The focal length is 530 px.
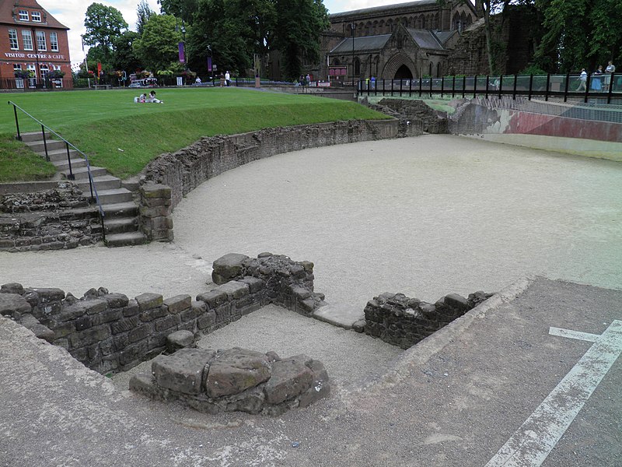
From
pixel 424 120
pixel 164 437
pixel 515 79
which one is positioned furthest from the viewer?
pixel 424 120

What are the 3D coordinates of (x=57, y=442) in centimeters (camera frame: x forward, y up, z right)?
(418, -164, -200)

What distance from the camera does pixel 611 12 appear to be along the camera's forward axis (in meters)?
33.7

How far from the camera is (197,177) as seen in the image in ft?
64.6

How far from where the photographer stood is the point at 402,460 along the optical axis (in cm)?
409

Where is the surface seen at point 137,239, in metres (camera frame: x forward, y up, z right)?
(12.37, -0.14, -4.05)

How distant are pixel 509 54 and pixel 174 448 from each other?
2240 inches

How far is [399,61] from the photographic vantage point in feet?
207

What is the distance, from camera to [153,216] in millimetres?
12484

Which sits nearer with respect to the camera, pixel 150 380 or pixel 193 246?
pixel 150 380

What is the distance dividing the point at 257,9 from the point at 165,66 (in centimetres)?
1264

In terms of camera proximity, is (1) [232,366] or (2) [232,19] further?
(2) [232,19]

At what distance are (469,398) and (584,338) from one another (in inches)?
87.2

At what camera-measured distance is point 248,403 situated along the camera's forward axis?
15.2ft

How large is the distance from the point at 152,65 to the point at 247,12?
13.7 meters

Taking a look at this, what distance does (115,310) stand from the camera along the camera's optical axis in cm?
708

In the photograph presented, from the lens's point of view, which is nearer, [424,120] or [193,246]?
[193,246]

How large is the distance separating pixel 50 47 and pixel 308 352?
65.3 metres

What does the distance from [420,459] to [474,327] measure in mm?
2700

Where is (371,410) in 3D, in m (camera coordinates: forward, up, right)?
(4.67, -1.56, 0.53)

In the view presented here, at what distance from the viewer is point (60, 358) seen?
5.39m

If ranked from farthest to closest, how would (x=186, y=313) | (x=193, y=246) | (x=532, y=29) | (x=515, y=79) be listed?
(x=532, y=29)
(x=515, y=79)
(x=193, y=246)
(x=186, y=313)

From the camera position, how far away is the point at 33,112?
20.9 metres
